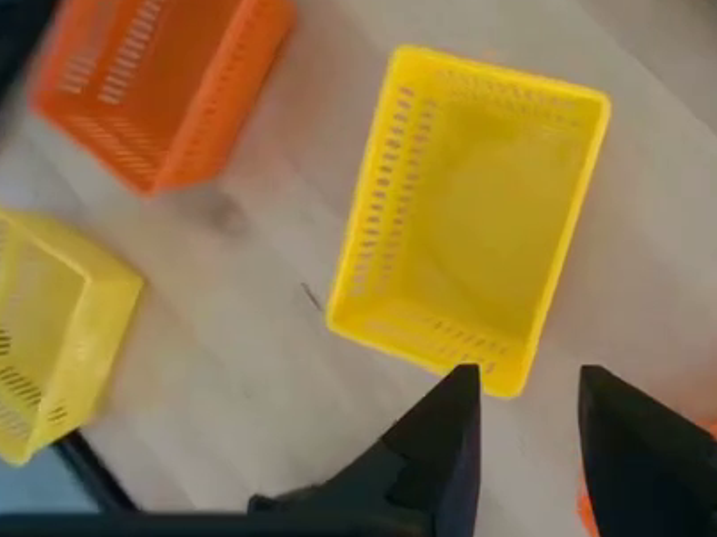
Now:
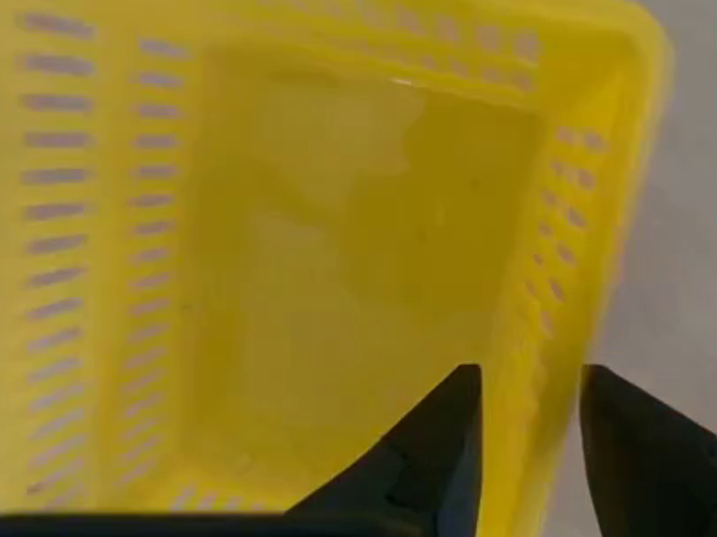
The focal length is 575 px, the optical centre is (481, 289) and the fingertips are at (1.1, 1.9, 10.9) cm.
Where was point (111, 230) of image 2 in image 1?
[393, 188]
